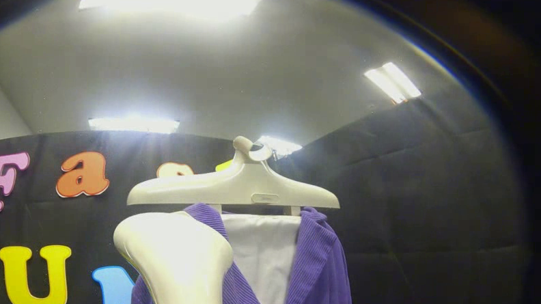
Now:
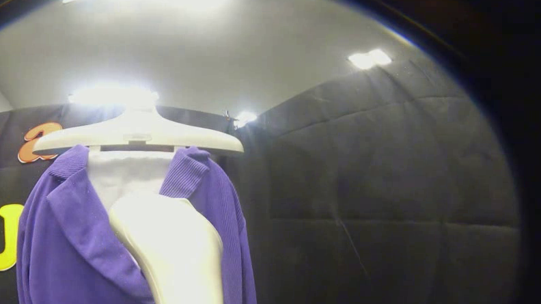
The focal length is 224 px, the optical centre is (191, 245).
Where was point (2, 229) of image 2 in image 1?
[45, 272]
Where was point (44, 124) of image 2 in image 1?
[83, 153]
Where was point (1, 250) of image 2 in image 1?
[44, 294]
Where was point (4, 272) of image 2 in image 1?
out of view
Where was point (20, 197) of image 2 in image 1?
[64, 238]
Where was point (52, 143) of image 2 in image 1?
[160, 195]
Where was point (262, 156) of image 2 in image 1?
hidden
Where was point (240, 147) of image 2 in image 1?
[336, 204]
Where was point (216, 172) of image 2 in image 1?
[331, 234]
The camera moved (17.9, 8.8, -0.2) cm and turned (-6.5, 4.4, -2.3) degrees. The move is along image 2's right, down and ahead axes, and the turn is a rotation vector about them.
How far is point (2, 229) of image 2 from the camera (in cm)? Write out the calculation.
Match in image 1: (45, 272)
Lens distortion: too large to triangulate
Depth: about 68.2 cm
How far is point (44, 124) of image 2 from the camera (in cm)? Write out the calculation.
Match in image 1: (83, 153)
Lens distortion: too large to triangulate
Depth: about 73.2 cm
